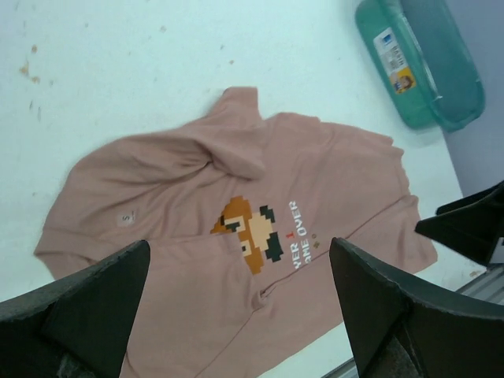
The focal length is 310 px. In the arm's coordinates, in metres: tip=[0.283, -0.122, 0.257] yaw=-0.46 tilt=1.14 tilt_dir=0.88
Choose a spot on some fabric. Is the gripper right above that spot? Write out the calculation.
Fabric: pixel (239, 198)
Going straight down, the gripper lands at: (152, 257)
Error right in the picture ~ 0.109 m
Error up in the picture ~ 0.081 m
Picture right, in the arm's axes = (cos(yaw), sin(yaw)) = (cos(-0.46), sin(-0.46)) = (0.896, -0.444)
Picture up, in the arm's axes = (-sin(yaw), cos(yaw)) = (0.444, 0.896)
Move = error right * picture right + error up * picture up = 0.109 * (0.896, -0.444) + 0.081 * (0.444, 0.896) = (0.134, 0.024) m
Target = tip + move = (0.283, -0.122) + (0.134, 0.024) = (0.417, -0.098) m
Distance to move = sqrt(0.134**2 + 0.024**2) = 0.136 m
Lined up (within 0.02 m)? 0.136 >= 0.02, so no
